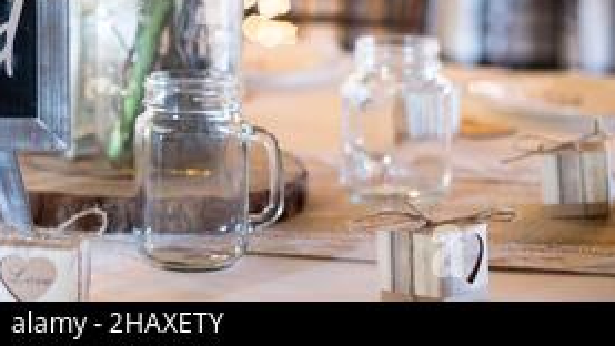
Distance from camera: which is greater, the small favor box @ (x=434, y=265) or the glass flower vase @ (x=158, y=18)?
glass flower vase

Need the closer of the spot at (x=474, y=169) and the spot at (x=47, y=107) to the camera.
spot at (x=47, y=107)

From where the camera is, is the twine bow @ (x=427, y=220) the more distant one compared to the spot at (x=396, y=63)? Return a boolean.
false

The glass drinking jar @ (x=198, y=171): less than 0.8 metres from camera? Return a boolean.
false

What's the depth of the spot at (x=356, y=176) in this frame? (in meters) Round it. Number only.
1.6

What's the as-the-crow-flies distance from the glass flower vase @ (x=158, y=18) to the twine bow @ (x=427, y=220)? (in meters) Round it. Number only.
0.3

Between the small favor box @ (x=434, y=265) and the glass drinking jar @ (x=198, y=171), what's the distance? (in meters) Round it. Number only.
0.2

